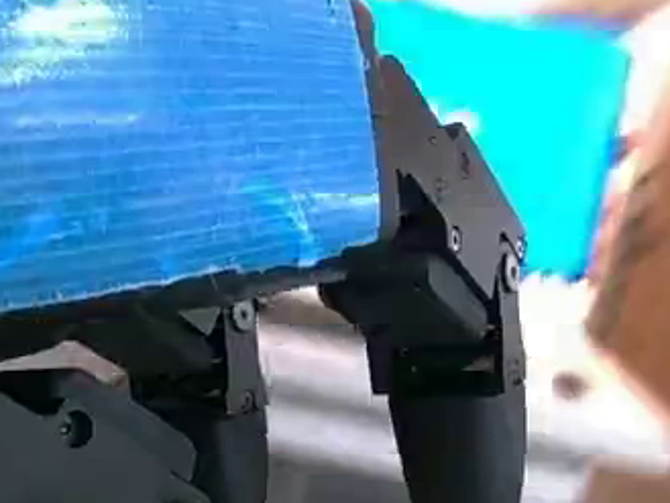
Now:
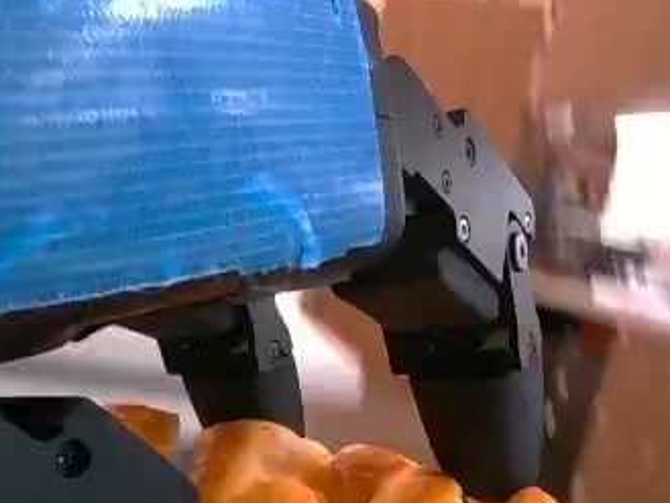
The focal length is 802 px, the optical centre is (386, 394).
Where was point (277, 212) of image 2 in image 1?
moved
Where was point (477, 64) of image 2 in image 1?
out of view
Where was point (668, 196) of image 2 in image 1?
out of view
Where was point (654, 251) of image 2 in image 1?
out of view
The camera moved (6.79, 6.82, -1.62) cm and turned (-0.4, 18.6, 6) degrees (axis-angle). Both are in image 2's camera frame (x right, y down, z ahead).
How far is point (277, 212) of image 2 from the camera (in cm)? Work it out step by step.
Match in image 1: it moved, so can't triangulate
Depth by eye ~ 7.5 cm
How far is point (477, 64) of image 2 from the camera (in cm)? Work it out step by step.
Match in image 1: out of view, so can't triangulate
Depth by eye ~ 345.1 cm
